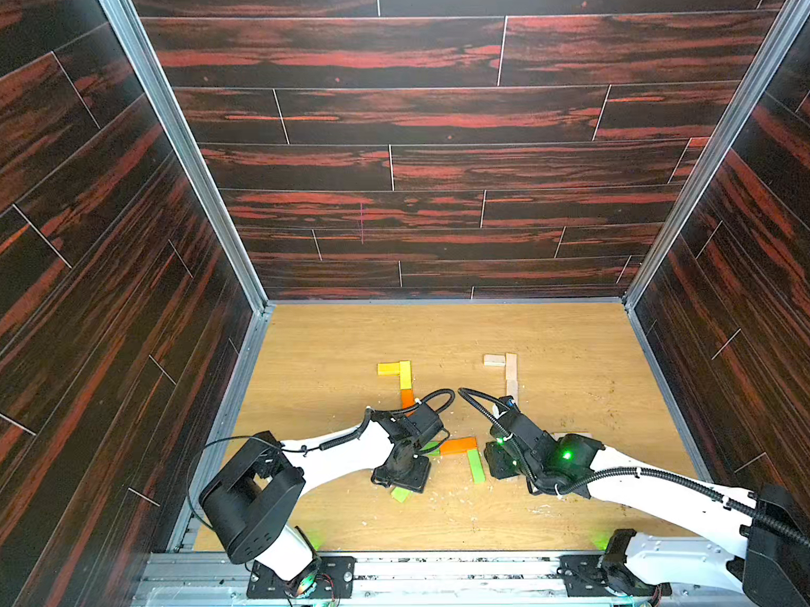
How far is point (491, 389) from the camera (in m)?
1.033
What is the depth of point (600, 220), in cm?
101.9
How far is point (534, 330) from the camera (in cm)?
114.6
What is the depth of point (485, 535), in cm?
80.1
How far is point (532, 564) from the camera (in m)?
0.778
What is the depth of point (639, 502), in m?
0.501
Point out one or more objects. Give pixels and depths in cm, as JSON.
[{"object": "short yellow block", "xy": [386, 369], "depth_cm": 103.5}, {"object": "aluminium front rail", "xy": [390, 587], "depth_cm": 74.0}]
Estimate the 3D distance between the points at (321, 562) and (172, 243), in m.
0.720
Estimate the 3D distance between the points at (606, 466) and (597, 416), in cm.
46.6
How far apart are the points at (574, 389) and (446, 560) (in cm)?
52.8
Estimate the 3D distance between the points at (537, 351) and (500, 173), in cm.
48.2
